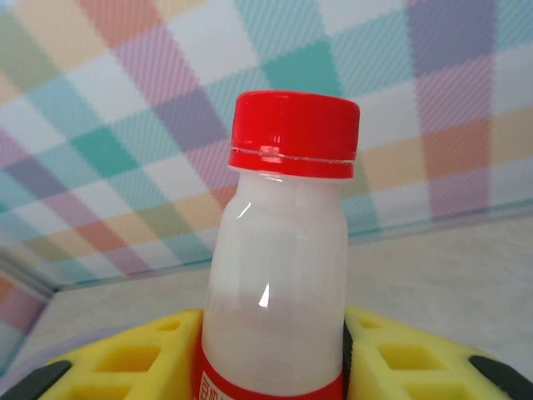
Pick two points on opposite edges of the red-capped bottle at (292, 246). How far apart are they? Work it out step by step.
Real size ≈ 3.0 cm
Edge pixels: (216, 244), (346, 249)
Size in the image = √((346 − 216)² + (249 − 244)²) = 130 px
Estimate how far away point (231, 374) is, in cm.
7.1
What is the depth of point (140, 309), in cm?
68.4
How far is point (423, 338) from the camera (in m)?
0.070
